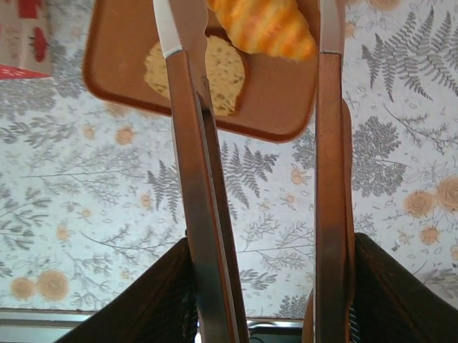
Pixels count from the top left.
To avoid the brown board @ [279, 92], the gripper should sidestep left.
The croissant is the target; the vertical direction the brown board @ [279, 92] needs to travel in the image is up.
